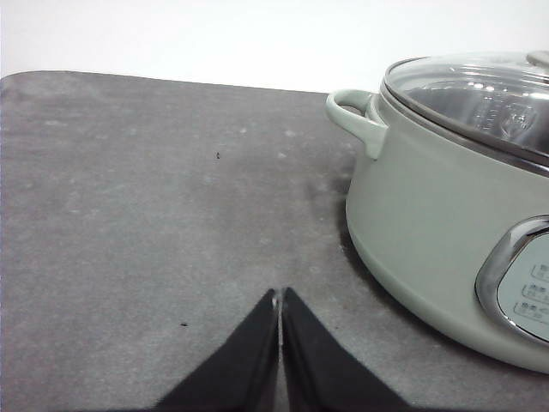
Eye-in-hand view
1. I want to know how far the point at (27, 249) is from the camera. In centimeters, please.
29.8 centimeters
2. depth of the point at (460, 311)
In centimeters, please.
23.1 centimeters
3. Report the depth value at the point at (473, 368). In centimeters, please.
25.1 centimeters
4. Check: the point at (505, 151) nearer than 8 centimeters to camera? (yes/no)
no
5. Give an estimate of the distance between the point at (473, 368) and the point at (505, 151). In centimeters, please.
14.5 centimeters
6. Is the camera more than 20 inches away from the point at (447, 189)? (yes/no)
no
